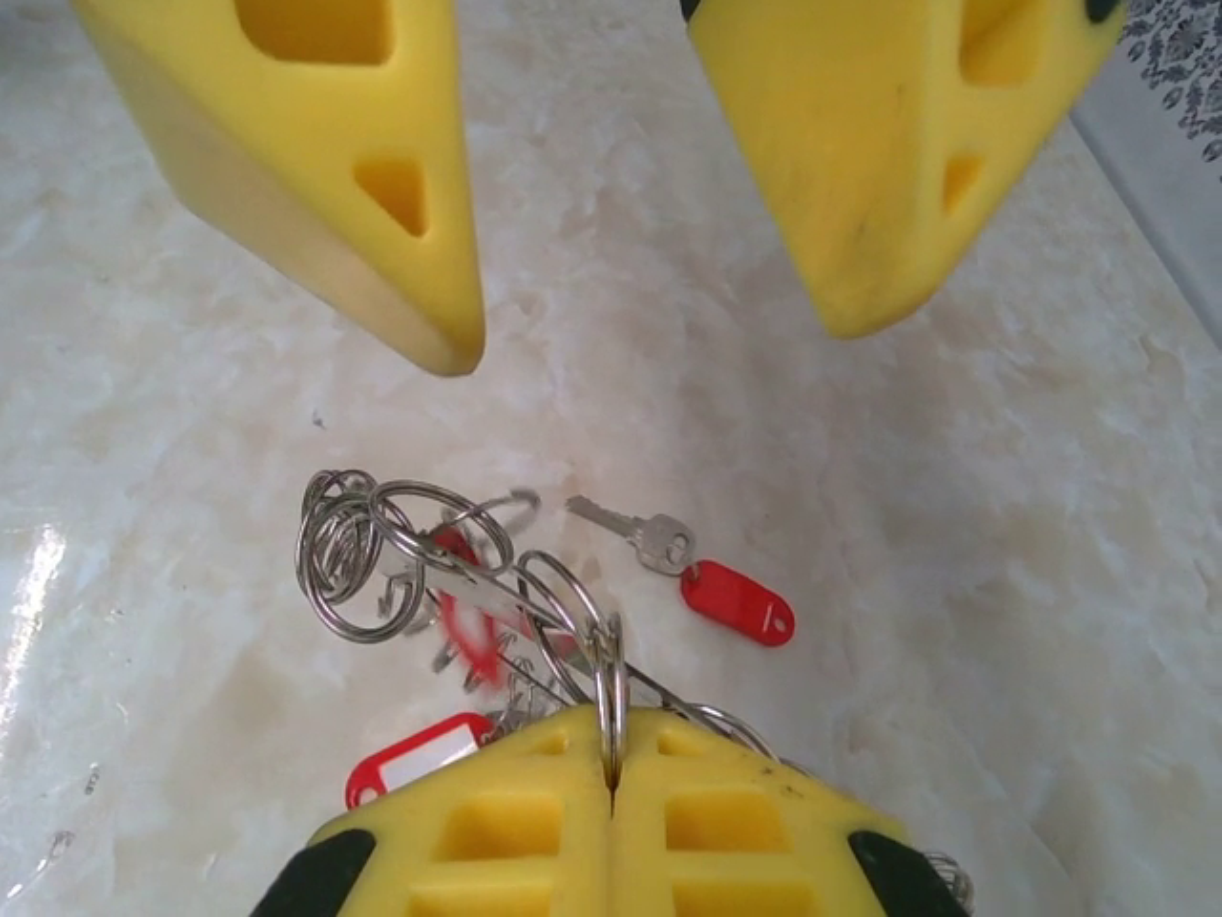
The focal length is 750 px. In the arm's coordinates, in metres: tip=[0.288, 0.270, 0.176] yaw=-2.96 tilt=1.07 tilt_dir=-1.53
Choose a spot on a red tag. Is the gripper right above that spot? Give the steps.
Red tag: at (737, 604)
Going straight down, the gripper lands at: (475, 881)
Error right in the picture: about 0.090 m
Error up in the picture: about 0.095 m
Picture right, in the arm's axes = (cos(yaw), sin(yaw)) = (cos(-2.96), sin(-2.96)) = (-0.984, -0.181)
Picture up, in the arm's axes = (-sin(yaw), cos(yaw)) = (0.181, -0.984)
Move = error right * picture right + error up * picture up = 0.090 * (-0.984, -0.181) + 0.095 * (0.181, -0.984) = (-0.071, -0.110) m
Goal = tip + move = (0.288, 0.270) + (-0.071, -0.110) = (0.217, 0.160) m
Length of the move = sqrt((-0.071)^2 + (-0.110)^2) = 0.131 m
Lined up (within 0.02 m)? 0.131 >= 0.02, so no
